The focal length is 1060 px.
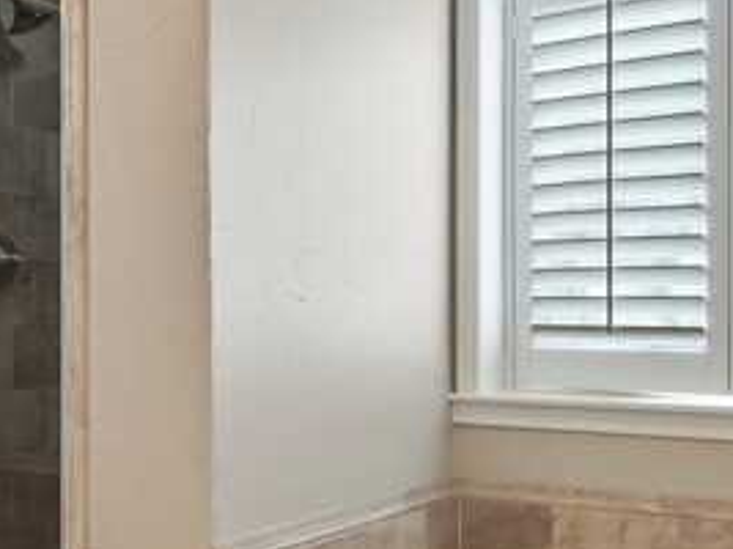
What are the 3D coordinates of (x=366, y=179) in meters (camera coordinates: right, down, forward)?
(-0.01, -0.22, 2.51)

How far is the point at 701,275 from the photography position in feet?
8.74

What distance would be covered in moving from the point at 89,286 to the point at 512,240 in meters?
1.26

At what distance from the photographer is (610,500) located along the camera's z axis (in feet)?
8.83

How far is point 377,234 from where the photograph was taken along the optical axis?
2.55 meters

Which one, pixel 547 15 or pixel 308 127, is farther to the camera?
pixel 547 15

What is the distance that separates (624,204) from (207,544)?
4.60ft

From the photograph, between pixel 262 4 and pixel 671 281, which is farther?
pixel 671 281

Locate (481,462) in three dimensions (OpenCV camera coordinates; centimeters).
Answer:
(30, 51, 288)

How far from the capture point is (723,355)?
8.66 feet

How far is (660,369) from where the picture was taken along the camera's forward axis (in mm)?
2715

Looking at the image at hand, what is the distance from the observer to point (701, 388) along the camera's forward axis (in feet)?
8.74

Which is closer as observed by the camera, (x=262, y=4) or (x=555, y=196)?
(x=262, y=4)

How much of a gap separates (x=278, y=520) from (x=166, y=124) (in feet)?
2.72

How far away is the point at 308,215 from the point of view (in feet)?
7.50

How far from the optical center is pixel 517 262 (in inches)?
115

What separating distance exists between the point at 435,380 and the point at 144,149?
1.10 metres

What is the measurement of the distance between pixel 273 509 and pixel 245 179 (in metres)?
0.67

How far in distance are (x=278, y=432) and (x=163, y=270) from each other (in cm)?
42

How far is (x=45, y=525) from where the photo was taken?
235cm

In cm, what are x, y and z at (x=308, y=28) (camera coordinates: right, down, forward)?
(-13, -52, 231)
